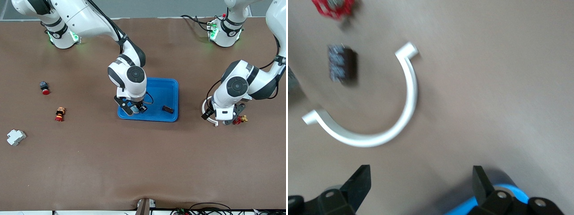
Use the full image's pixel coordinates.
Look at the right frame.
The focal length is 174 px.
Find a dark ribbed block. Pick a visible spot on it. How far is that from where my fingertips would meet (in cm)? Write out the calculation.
Where the fingertips would meet: at (421, 175), depth ≈ 16.4 cm
Dark ribbed block: at (341, 62), depth ≈ 23.0 cm
Ahead = object depth − fingertip depth = 23.0 − 16.4 = 6.6 cm
Right of the fingertips ≈ -11.1 cm
Down from the fingertips ≈ -12.4 cm
Total distance = √(ahead² + right² + down²) = √(6.6² + (-11.1)² + (-12.4)²) = 17.9 cm
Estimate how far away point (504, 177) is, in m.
0.265
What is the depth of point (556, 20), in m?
0.218
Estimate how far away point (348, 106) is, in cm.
26.9
